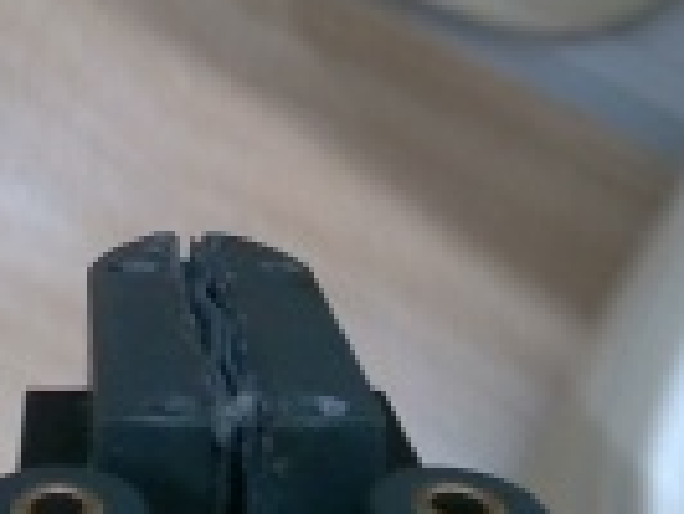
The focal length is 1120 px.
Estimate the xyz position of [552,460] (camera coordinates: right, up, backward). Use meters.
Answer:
(0.032, -0.032, -0.187)

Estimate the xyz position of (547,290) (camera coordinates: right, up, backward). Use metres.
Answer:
(0.034, -0.006, -0.203)

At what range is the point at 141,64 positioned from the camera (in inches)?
8.88

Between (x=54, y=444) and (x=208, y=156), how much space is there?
0.433ft

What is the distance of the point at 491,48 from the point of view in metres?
0.227

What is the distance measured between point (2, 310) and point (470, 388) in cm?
8.2

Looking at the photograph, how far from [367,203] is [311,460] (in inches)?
5.22

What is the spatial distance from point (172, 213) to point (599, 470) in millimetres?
85

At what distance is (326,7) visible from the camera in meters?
0.235

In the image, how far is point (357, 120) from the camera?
22.1 cm

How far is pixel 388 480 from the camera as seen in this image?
7.9 centimetres

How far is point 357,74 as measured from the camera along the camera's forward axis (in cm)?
22.7

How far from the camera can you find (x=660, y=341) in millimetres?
198

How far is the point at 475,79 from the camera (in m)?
0.227

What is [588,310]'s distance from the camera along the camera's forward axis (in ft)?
0.661

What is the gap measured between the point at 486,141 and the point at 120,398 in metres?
0.148

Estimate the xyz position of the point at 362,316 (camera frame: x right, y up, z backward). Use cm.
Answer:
(0.3, -1.0, -19.8)
